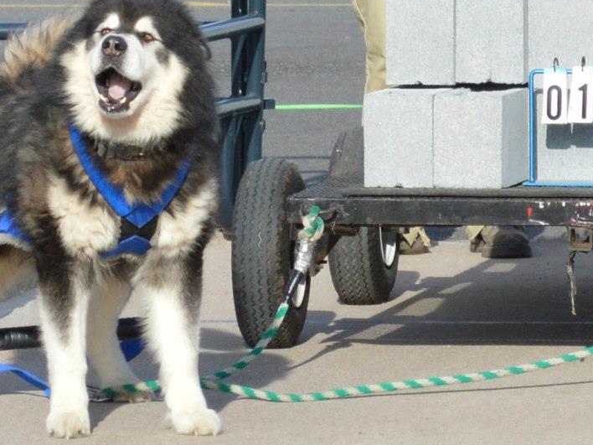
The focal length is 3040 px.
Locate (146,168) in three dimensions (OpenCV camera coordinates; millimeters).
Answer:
(-449, -160, 9068)

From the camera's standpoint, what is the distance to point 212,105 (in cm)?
929

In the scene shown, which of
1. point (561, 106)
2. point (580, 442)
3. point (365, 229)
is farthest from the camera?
point (365, 229)

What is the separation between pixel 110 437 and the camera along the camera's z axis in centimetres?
897

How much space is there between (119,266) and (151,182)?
1.14ft

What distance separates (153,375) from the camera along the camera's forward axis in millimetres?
10720

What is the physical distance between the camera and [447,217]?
405 inches

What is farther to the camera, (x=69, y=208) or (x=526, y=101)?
(x=526, y=101)

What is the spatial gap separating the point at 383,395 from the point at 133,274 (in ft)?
3.58

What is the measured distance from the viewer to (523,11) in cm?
1038

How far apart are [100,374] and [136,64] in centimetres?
174

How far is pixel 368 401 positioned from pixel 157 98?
1.41m

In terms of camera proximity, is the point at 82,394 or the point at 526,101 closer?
the point at 82,394

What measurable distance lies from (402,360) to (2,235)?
7.16 ft

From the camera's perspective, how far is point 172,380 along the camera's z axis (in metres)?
9.09

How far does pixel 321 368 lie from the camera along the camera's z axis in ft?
35.4

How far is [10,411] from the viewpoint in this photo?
966cm

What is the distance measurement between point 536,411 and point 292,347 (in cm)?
216

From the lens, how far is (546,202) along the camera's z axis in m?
10.1

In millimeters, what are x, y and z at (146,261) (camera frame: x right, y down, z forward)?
(-451, 115, 9107)

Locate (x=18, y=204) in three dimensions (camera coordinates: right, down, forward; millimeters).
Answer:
(-835, -53, 9105)

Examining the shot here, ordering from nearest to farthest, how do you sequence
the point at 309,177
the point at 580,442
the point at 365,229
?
the point at 580,442, the point at 365,229, the point at 309,177

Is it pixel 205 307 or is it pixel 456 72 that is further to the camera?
pixel 205 307
